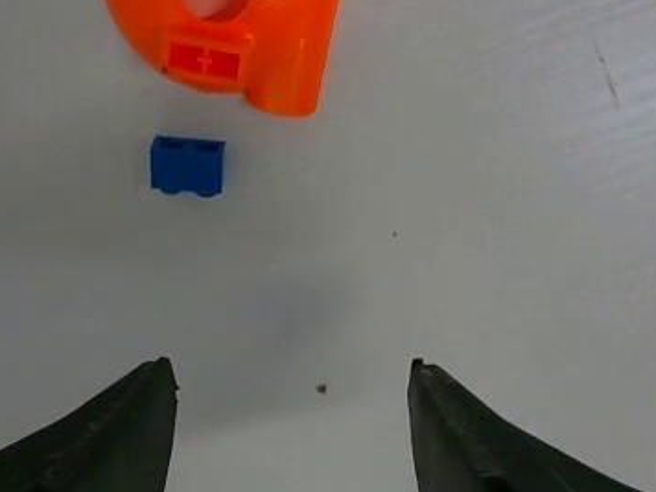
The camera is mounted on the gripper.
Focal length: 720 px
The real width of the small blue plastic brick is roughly 0.6 inches.
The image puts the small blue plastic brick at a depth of 6.2 inches.
